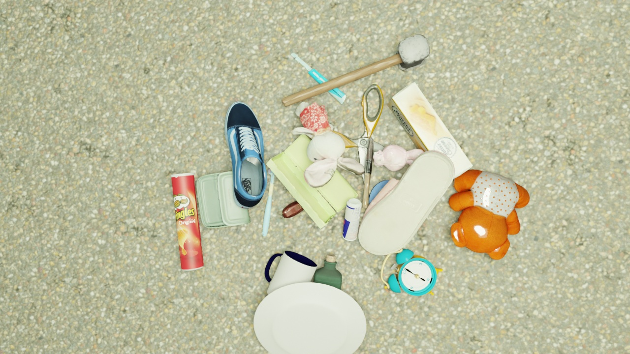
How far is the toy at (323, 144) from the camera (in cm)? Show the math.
Edge pixels: (301, 102), (325, 184)
Actual size across the line of sight ≈ 17.9 cm
Size in the image = √((325 - 301)² + (184 - 102)²) = 85 px
Focal length ≈ 450 px
Distance = focal length · actual size / size in the image = 450 · 17.9 / 85 = 94.8 cm
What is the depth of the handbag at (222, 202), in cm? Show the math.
Edge pixels: (218, 173), (226, 226)
Actual size across the line of sight ≈ 11.9 cm
Size in the image = √((226 - 218)² + (226 - 173)²) = 54 px
Distance = focal length · actual size / size in the image = 450 · 11.9 / 54 = 99.2 cm
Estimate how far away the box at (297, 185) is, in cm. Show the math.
Edge pixels: (285, 148), (338, 212)
Actual size across the line of sight ≈ 18.2 cm
Size in the image = √((338 - 285)² + (212 - 148)²) = 83 px
Distance = focal length · actual size / size in the image = 450 · 18.2 / 83 = 98.7 cm
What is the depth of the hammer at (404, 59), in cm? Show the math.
Edge pixels: (286, 105), (426, 38)
Actual size across the line of sight ≈ 33.0 cm
Size in the image = √((426 - 286)² + (105 - 38)²) = 155 px
Distance = focal length · actual size / size in the image = 450 · 33.0 / 155 = 95.8 cm
